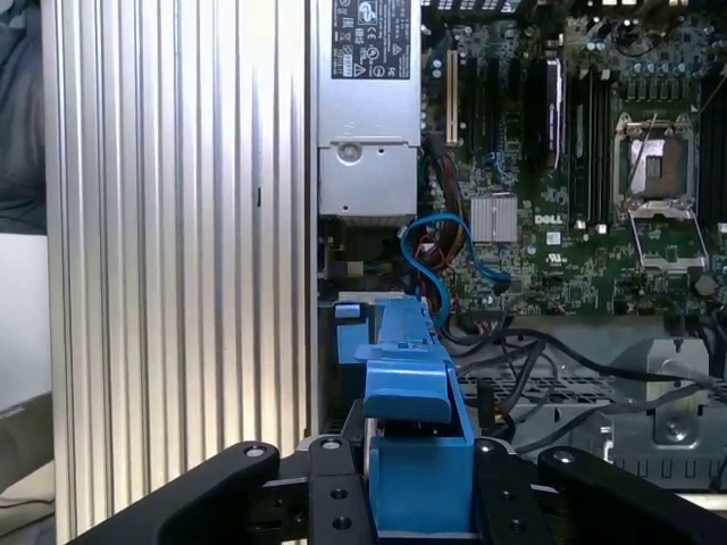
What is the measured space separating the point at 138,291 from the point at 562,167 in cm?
43.5

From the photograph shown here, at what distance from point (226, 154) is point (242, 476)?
1.318 ft

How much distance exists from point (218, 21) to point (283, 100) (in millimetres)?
102

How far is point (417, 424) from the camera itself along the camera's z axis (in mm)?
111

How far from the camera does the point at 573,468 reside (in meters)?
0.10

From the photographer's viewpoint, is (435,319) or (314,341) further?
(435,319)

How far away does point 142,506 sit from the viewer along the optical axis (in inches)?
3.39

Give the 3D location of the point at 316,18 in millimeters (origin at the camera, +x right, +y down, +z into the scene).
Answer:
(-29, -165, 284)

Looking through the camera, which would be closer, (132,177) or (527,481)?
(527,481)

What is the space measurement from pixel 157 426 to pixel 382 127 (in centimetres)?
37.3

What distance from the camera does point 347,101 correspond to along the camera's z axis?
0.28m

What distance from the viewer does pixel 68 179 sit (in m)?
0.45

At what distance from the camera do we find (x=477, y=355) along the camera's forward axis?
1.461 feet

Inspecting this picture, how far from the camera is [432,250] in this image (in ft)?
1.26

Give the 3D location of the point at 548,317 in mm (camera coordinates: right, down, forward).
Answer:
(184, 39, 446)

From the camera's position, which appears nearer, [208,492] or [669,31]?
[208,492]

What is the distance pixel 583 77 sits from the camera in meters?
0.41

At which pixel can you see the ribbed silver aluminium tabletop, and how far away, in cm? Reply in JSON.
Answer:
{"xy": [244, 284], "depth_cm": 45.3}
